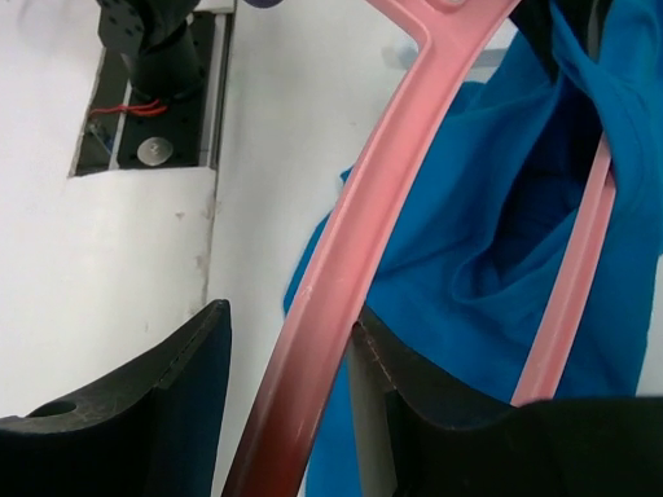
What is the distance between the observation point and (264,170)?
43.0 cm

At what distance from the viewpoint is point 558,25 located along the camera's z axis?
0.676 feet

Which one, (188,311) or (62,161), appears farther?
(62,161)

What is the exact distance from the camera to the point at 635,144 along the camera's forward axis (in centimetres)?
20.6

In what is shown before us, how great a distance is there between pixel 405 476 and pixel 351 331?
0.061 m

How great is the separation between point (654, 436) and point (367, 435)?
68 millimetres

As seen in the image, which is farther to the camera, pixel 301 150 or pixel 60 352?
pixel 301 150

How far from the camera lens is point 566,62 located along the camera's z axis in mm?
213

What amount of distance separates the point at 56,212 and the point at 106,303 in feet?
0.331

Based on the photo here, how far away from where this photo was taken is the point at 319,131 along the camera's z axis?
44.9cm

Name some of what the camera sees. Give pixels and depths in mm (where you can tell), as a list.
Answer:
- t-shirt (500, 231): 340 mm
- hanger (395, 179)

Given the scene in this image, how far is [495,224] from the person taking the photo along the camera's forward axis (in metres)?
0.324

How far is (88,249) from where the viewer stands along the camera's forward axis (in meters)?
0.394

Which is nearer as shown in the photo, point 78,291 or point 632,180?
point 632,180

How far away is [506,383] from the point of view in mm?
322

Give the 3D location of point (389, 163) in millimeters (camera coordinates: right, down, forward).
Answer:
(15, -22, 131)

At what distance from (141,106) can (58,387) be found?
0.254 m

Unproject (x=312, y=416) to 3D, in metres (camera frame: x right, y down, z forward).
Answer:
(-0.004, 0.037, 0.114)
